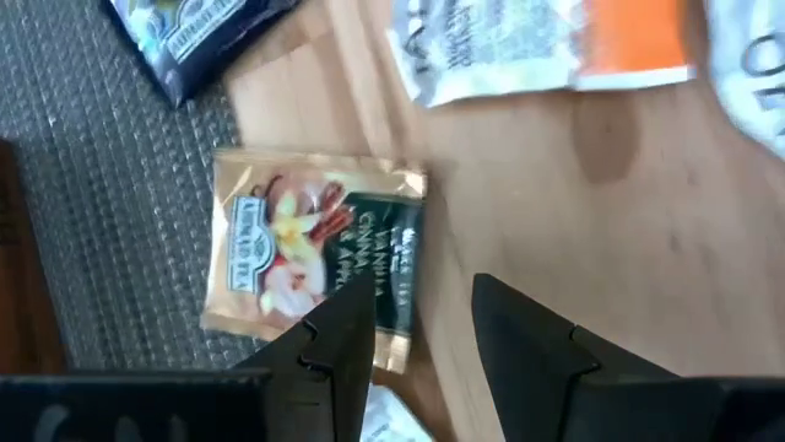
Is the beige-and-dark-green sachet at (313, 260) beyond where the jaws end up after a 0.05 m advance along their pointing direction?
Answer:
no
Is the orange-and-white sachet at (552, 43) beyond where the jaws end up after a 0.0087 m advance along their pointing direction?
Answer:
yes
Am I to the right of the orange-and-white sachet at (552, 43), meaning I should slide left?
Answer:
no
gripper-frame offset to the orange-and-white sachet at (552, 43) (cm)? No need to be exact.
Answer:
right 3, then up 6, then forward 2
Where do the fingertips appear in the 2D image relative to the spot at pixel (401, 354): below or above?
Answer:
above
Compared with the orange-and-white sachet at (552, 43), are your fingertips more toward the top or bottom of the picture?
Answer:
bottom
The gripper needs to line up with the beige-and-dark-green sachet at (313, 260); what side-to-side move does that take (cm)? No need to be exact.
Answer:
left 4
